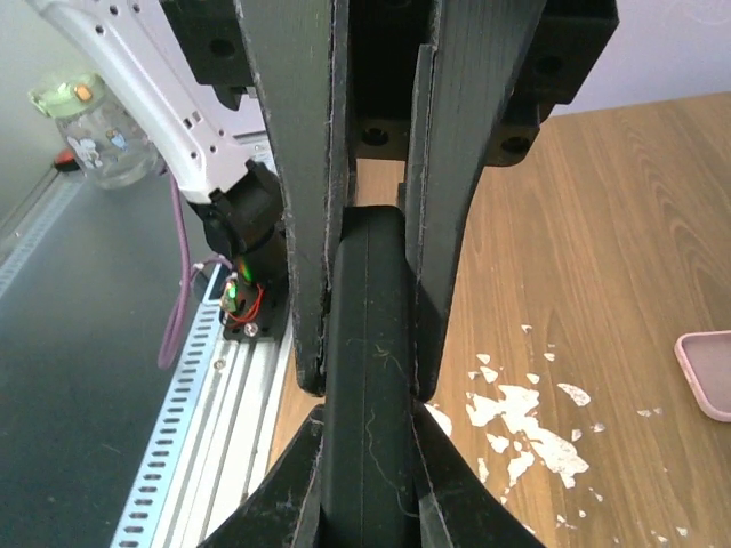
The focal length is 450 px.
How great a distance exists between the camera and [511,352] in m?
0.418

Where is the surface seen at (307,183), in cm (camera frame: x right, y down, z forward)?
(-1.0, -1.6, 7.7)

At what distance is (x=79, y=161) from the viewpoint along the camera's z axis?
0.708 meters

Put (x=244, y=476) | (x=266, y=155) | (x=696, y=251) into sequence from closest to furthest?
(x=244, y=476), (x=696, y=251), (x=266, y=155)

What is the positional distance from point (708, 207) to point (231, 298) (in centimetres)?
53.0

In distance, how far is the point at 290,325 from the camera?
500 mm

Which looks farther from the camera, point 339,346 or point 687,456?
point 687,456

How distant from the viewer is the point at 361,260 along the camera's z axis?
0.251ft

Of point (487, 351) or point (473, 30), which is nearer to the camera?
point (473, 30)

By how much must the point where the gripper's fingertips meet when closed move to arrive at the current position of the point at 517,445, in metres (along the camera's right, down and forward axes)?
(0.123, 0.106, 0.268)

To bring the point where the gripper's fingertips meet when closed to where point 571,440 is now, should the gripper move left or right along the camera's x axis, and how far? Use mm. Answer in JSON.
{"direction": "right", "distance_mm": 164}

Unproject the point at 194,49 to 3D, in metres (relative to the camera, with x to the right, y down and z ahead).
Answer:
(-0.043, -0.056, 0.110)

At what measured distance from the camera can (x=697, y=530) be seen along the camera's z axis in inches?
12.02

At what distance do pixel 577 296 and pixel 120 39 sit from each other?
454 millimetres

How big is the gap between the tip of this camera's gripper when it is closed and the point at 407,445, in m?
0.038

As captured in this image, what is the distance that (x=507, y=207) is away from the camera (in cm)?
53.5

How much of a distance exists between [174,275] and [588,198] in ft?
1.718

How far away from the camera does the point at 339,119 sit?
3.07 inches

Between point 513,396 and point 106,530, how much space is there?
37.9 cm

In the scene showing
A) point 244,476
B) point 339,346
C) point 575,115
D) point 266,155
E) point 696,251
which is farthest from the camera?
point 266,155

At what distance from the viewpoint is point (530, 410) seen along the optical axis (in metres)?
0.380

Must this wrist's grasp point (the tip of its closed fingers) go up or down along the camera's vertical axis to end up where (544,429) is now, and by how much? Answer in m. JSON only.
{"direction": "down", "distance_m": 0.095}

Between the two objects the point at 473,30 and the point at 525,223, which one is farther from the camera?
the point at 525,223

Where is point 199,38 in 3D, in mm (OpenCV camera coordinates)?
(-40, -57, 107)

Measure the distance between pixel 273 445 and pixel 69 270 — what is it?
1.459 feet

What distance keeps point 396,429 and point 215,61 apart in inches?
4.05

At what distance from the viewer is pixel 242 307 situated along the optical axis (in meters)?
0.509
